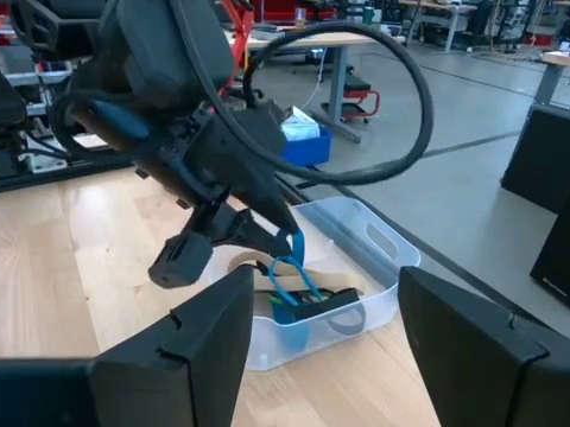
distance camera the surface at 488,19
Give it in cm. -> 582.1
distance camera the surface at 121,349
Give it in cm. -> 6.2
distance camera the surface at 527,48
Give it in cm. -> 626.0
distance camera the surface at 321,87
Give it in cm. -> 381.7
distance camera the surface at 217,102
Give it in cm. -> 20.9
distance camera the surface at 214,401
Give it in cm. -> 7.1
